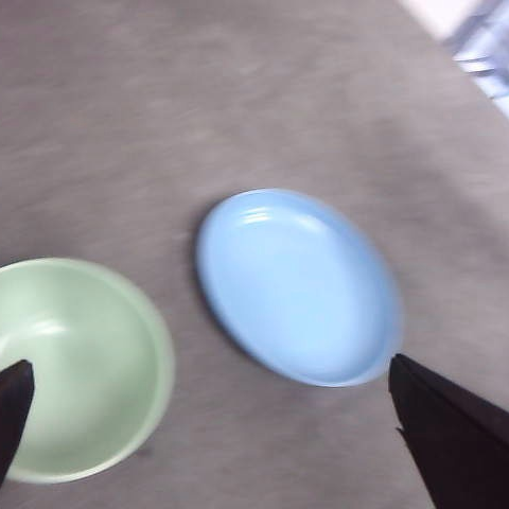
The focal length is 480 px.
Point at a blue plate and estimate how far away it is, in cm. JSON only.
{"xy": [296, 283], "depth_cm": 46.2}
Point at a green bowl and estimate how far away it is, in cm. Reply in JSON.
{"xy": [72, 317], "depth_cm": 35.1}
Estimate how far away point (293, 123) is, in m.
0.61
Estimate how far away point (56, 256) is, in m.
0.39
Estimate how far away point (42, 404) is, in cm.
32.4
